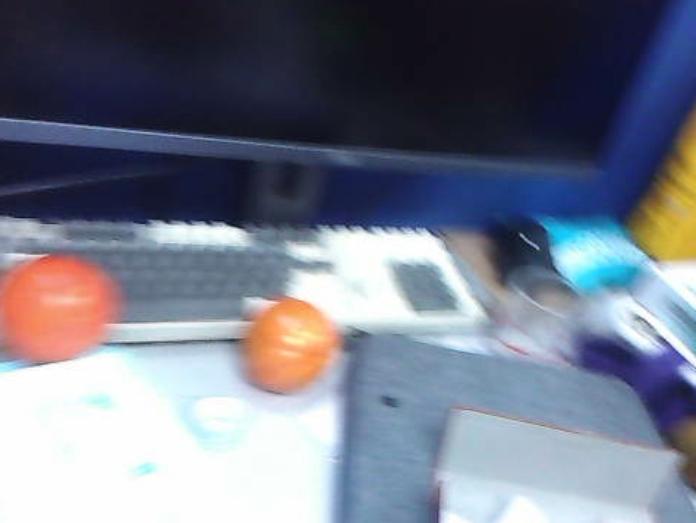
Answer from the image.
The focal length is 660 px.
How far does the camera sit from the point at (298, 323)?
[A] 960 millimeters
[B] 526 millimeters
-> [B]
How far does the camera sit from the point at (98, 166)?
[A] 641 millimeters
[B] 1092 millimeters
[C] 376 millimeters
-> [A]
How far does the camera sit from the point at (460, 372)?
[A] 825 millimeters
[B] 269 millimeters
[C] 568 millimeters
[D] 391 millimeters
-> [C]
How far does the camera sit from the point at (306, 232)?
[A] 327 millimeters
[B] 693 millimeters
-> [B]
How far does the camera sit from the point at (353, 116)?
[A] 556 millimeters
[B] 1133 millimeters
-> [A]
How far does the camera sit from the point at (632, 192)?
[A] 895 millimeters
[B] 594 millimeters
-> [A]
